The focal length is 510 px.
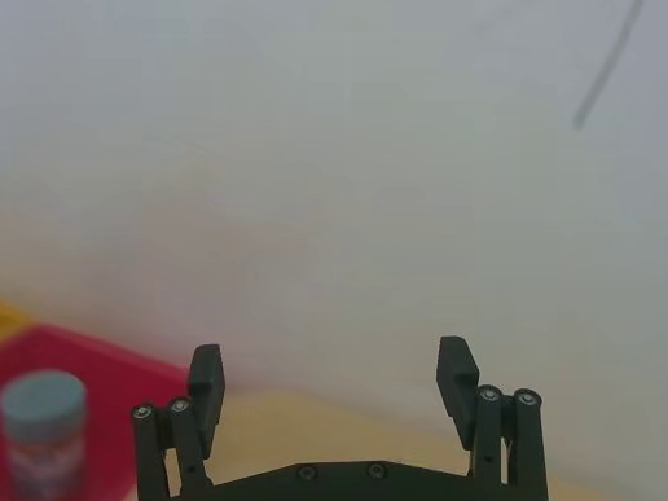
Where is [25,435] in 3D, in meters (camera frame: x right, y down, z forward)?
(-0.188, 0.113, 0.296)

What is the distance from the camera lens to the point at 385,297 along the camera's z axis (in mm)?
359

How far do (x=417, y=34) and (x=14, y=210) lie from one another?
373mm

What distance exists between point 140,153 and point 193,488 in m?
0.318

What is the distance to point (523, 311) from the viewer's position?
32.5cm

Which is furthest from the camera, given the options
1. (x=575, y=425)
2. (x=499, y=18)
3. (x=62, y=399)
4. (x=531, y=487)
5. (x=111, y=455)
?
(x=111, y=455)

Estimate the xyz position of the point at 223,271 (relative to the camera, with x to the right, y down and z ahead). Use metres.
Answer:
(-0.087, 0.016, 0.396)

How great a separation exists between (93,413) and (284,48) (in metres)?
0.318

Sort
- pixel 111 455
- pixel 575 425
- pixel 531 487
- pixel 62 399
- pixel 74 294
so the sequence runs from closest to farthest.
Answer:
pixel 531 487 < pixel 62 399 < pixel 575 425 < pixel 111 455 < pixel 74 294

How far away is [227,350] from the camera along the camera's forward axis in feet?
1.369

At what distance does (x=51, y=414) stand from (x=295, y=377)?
0.582 feet

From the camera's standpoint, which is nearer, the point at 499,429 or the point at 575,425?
the point at 499,429

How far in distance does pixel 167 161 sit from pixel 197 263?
0.083 metres

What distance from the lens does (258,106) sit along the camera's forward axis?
343mm

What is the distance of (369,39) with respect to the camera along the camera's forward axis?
303 millimetres

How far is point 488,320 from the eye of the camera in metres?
0.337

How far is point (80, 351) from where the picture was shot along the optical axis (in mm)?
394

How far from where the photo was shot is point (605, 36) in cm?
26.1

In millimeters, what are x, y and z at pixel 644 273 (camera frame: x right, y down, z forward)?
(174, 13, 292)

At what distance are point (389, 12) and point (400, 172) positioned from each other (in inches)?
3.66

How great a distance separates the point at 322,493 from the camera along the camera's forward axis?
10.8cm

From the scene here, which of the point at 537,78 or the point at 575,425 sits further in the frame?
the point at 575,425

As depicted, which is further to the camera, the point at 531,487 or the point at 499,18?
the point at 499,18
